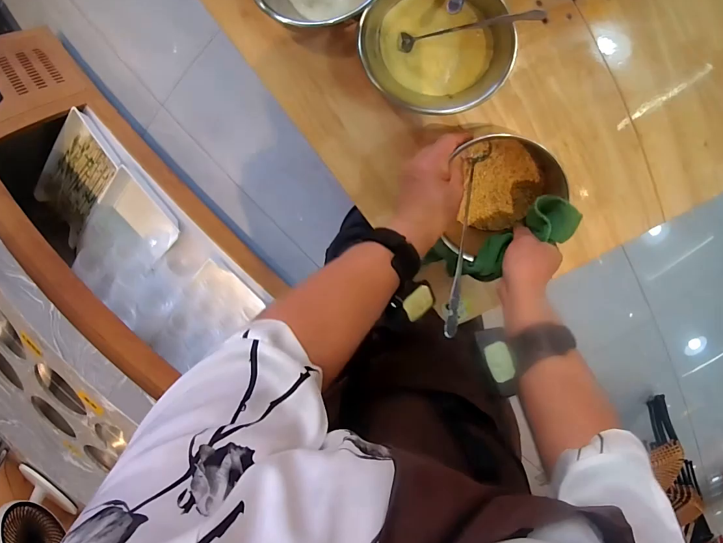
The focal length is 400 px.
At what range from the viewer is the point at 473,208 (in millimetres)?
509

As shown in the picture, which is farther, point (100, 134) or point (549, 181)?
point (100, 134)

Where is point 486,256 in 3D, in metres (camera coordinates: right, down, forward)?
(0.142, -0.018, 0.441)

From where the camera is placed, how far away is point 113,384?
600 mm

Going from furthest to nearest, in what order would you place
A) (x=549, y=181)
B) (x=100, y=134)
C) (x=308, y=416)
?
(x=100, y=134), (x=549, y=181), (x=308, y=416)

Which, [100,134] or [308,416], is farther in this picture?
[100,134]

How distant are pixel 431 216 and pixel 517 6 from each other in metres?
0.296

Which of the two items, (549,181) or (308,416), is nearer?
(308,416)

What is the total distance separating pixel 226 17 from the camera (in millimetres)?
441

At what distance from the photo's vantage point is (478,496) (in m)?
0.209

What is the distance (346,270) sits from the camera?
335 millimetres

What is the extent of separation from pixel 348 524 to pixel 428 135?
17.65 inches

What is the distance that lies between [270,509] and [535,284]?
0.342 m

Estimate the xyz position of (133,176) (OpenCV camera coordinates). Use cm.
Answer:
(-63.0, -26.4, 94.6)

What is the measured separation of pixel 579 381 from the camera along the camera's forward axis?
1.015ft

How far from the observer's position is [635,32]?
35.6 cm

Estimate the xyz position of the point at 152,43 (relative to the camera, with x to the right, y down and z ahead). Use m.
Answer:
(-0.683, -0.713, 0.984)

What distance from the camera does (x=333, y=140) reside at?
508 mm

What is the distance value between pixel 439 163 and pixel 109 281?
0.995m

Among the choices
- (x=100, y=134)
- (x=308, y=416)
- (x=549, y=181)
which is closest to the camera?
(x=308, y=416)

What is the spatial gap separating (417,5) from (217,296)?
88.3 centimetres

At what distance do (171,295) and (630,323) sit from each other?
5.003 feet

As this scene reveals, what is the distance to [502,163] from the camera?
485mm
